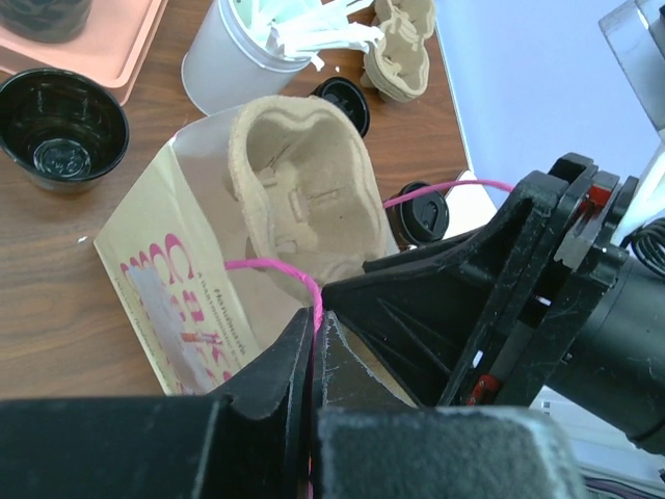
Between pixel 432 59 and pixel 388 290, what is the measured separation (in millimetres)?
715

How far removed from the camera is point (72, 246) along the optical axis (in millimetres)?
385

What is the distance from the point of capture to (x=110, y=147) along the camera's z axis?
0.365 m

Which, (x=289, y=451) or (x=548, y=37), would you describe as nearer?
(x=289, y=451)

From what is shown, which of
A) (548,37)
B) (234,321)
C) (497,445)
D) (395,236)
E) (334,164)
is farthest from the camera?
(548,37)

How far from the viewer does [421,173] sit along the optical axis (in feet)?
2.260

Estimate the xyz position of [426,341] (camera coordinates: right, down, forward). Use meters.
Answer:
(0.034, 0.035, 0.159)

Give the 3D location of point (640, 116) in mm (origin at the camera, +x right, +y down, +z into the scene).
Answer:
(450, -203, 598)

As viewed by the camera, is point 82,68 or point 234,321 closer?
point 234,321

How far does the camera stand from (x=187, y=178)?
0.199m

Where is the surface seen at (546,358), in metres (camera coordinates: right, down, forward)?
(0.066, 0.034, 0.128)

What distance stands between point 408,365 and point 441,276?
4.7cm

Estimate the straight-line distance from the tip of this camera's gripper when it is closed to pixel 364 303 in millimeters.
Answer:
33

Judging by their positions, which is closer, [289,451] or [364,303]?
[289,451]

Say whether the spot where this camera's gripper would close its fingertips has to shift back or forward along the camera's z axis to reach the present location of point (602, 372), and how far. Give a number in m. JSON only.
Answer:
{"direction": "back", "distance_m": 0.018}

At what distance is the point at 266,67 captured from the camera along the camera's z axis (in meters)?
0.381

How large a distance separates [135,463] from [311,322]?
100 millimetres

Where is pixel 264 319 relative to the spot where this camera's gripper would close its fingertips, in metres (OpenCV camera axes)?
(-0.028, 0.008, 0.048)

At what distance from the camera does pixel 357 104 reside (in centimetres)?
56.5

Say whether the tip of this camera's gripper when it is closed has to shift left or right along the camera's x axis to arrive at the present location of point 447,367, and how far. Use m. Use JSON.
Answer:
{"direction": "right", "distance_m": 0.050}

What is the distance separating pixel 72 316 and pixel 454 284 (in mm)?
378

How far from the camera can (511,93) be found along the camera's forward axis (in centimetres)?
74.9

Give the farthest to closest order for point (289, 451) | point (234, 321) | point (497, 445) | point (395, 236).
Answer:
point (395, 236) > point (234, 321) > point (289, 451) > point (497, 445)

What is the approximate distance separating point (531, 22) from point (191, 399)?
2.821ft

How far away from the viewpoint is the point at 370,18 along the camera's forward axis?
0.665 m

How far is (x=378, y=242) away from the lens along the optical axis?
0.244 metres

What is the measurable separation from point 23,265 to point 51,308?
4.5 cm
